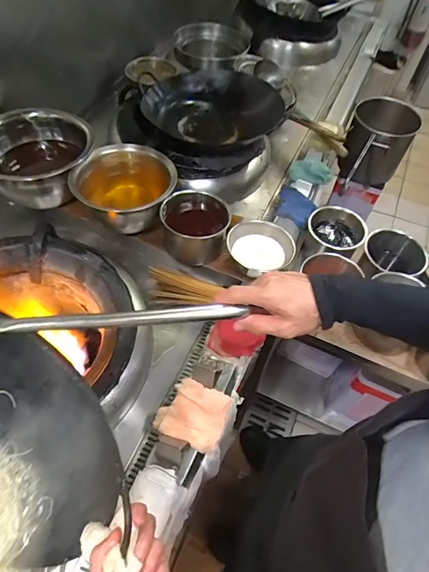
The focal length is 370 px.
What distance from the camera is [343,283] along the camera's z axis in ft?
1.477

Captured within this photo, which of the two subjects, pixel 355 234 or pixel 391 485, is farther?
pixel 355 234

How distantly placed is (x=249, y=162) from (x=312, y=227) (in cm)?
32.1

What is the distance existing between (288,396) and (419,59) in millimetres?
1728

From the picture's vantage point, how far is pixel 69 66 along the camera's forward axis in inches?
50.99

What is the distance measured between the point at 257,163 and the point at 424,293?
84.7 centimetres

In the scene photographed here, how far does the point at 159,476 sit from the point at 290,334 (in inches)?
15.18

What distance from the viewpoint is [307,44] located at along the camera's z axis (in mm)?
1540

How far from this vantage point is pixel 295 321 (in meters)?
0.441

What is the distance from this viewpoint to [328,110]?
155.1cm

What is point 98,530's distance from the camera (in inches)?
18.47

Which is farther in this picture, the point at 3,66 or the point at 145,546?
the point at 3,66

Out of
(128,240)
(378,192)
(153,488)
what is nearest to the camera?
(153,488)

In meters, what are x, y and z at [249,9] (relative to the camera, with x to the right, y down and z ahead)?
(0.173, -1.389, 1.843)

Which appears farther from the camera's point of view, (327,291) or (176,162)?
(176,162)

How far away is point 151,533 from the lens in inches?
18.43

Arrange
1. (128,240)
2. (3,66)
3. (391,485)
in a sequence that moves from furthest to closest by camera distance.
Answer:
(3,66) → (128,240) → (391,485)

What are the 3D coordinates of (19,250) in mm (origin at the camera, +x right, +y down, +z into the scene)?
(-447, -81, 843)

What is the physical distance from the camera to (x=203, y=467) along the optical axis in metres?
0.720

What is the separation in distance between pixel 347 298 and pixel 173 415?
432mm

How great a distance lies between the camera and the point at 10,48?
3.842 ft

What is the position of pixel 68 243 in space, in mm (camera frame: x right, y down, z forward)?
(-349, -101, 879)

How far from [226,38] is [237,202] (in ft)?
3.403
